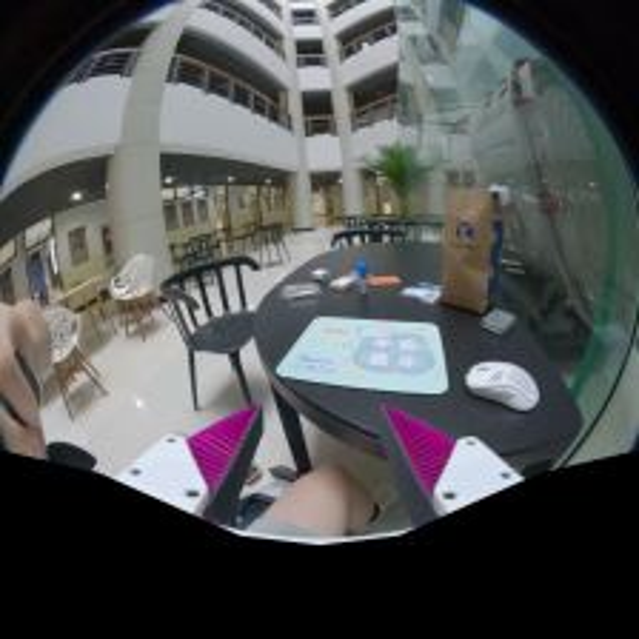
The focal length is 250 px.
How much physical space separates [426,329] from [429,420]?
238 mm

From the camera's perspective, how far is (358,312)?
56.3cm

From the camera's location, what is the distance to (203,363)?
1.77 metres

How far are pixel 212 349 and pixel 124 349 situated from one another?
190.0 cm

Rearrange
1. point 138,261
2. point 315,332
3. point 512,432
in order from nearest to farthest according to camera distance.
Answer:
point 512,432 → point 315,332 → point 138,261

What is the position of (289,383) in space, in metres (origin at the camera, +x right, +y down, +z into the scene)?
(-0.045, 0.096, 0.359)

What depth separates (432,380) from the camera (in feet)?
1.05

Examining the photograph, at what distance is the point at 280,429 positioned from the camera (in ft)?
3.92

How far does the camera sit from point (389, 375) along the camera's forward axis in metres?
0.35

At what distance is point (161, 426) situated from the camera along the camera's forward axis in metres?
1.15

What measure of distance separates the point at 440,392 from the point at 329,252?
1084 mm

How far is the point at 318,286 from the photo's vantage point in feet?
2.40

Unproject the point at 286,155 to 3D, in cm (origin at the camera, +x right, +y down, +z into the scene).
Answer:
(-100.0, -491.2, 630.7)

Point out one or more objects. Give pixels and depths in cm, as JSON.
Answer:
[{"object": "mouse", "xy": [503, 383], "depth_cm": 24.7}, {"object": "mat", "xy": [363, 352], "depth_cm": 40.8}, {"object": "table", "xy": [315, 300], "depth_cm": 64.9}]

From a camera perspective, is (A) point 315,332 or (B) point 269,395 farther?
(B) point 269,395

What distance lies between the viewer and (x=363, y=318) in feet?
1.74

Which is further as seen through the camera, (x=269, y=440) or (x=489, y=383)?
(x=269, y=440)

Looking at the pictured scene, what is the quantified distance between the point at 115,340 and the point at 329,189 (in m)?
8.12
